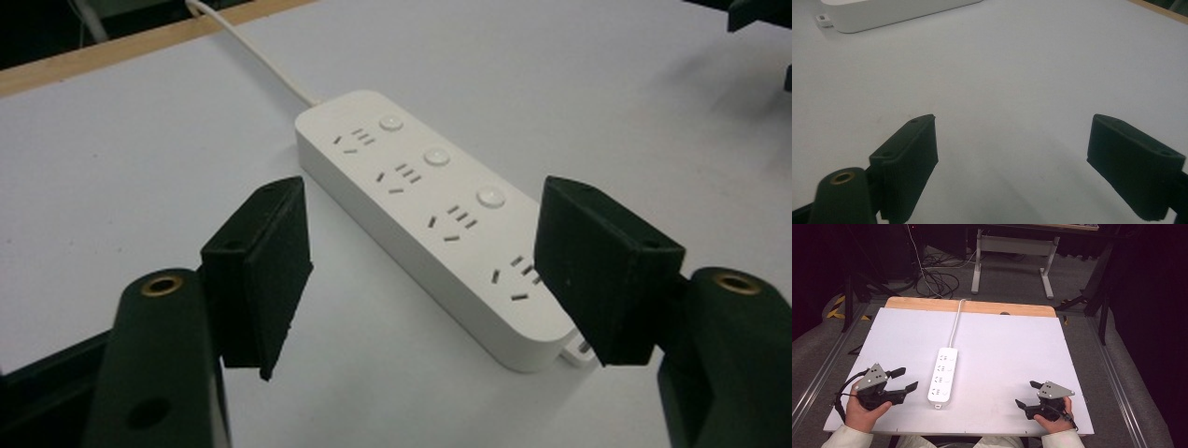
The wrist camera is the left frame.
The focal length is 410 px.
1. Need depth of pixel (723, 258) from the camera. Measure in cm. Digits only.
23.3
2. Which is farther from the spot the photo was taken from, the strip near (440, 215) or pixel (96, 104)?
pixel (96, 104)
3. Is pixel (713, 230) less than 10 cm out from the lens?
No
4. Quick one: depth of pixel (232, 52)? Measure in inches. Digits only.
15.0
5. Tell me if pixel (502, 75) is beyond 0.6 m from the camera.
No
